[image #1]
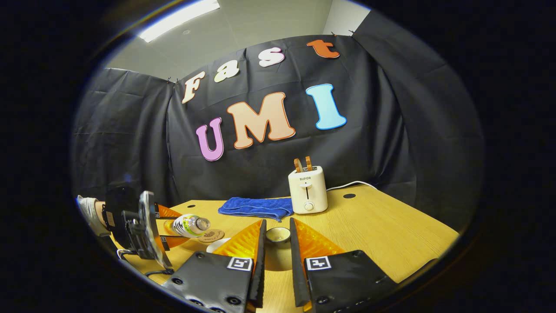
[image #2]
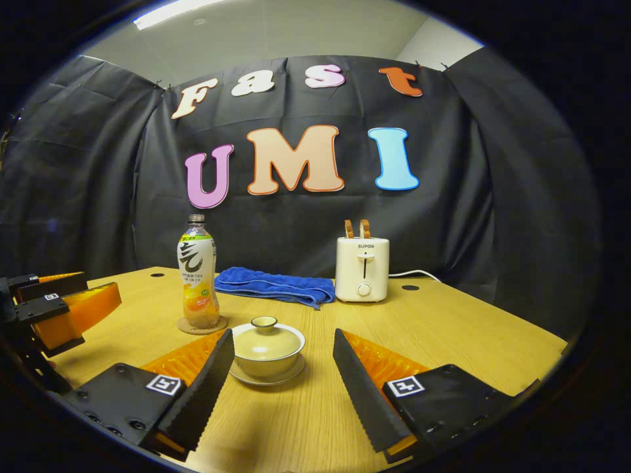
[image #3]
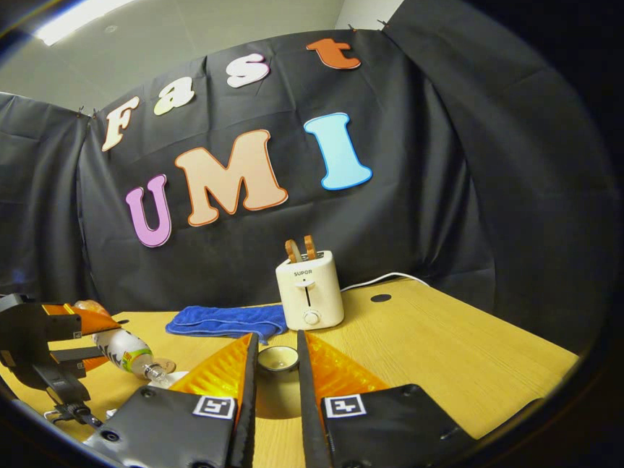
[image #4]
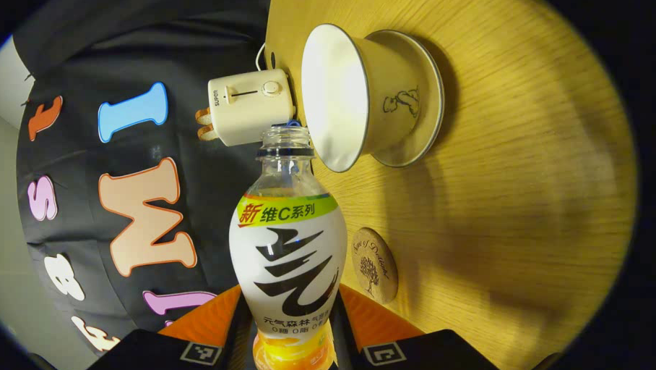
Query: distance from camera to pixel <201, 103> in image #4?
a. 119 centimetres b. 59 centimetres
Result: b.
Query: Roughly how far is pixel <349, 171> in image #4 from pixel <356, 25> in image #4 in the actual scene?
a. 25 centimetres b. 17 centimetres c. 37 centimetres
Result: b.
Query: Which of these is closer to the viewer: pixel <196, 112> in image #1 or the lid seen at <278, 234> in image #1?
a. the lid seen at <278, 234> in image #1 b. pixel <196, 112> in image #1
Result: a.
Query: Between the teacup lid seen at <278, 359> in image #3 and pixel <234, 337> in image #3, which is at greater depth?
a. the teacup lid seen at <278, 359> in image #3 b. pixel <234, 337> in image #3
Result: b.
